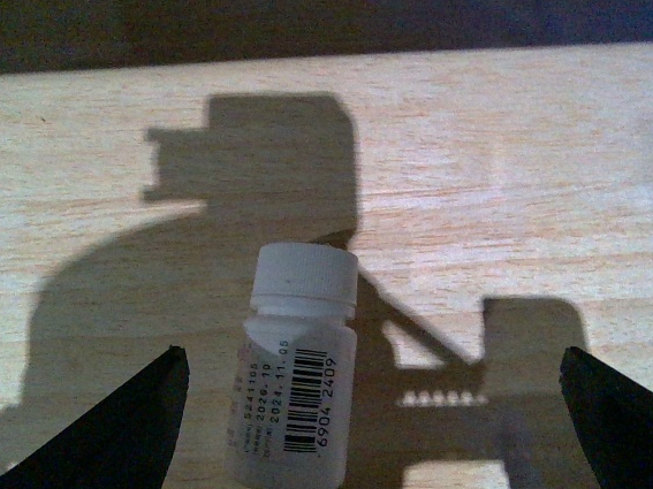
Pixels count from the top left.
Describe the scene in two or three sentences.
A small white bottle with a white cap, printed text and a barcode rests on a light wood-grain surface. Two black gripper fingers reach in from the lower left and right, on either side of it. Dark shadows fall across the surface, and a dark strip runs along the top.
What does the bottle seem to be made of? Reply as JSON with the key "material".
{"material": "plastic"}
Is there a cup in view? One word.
No
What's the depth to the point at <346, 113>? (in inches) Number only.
5.6
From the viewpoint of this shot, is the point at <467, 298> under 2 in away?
no
